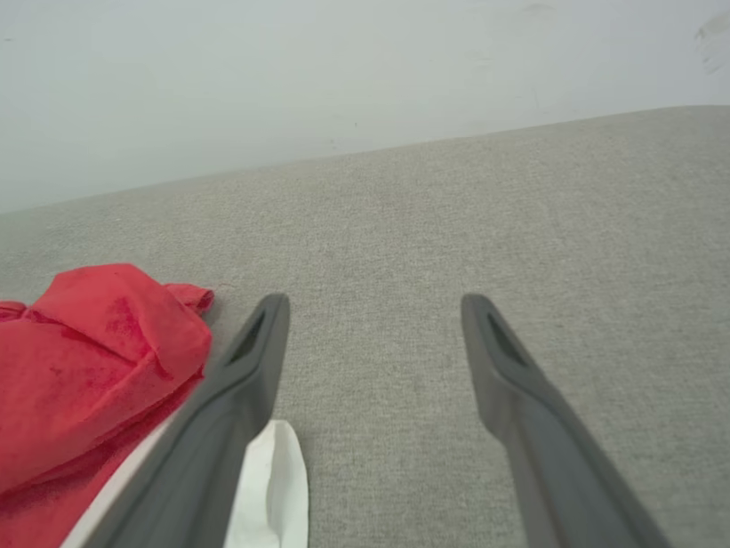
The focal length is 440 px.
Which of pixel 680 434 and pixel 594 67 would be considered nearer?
pixel 680 434

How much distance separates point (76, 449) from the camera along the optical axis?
0.185 meters

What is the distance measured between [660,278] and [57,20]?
0.684m

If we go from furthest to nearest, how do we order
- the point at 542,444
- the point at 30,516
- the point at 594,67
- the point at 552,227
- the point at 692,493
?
the point at 594,67
the point at 552,227
the point at 30,516
the point at 692,493
the point at 542,444

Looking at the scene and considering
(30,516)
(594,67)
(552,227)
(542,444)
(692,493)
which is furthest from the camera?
(594,67)

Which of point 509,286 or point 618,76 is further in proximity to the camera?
point 618,76

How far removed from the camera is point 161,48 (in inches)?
21.01

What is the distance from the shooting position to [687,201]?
27.6 centimetres

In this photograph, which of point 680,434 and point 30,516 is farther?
point 30,516

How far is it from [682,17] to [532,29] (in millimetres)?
168

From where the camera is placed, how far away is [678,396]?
0.183m

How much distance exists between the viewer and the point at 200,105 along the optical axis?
22.75 inches

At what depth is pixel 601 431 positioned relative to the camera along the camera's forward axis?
0.585ft

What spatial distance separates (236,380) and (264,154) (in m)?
0.581

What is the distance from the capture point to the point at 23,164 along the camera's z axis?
0.652 metres

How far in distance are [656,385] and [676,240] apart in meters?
0.109

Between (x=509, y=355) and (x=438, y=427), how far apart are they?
0.118 m

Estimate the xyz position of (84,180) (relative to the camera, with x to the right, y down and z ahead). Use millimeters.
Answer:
(-430, -144, 662)

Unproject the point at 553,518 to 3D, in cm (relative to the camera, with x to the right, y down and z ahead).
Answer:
(2.7, 3.5, 6.0)

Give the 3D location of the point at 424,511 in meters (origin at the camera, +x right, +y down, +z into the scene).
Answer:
(0.024, 0.095, 0.171)

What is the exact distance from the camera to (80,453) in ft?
0.620

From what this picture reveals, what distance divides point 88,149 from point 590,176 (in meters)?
0.658

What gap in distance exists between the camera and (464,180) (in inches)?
13.52
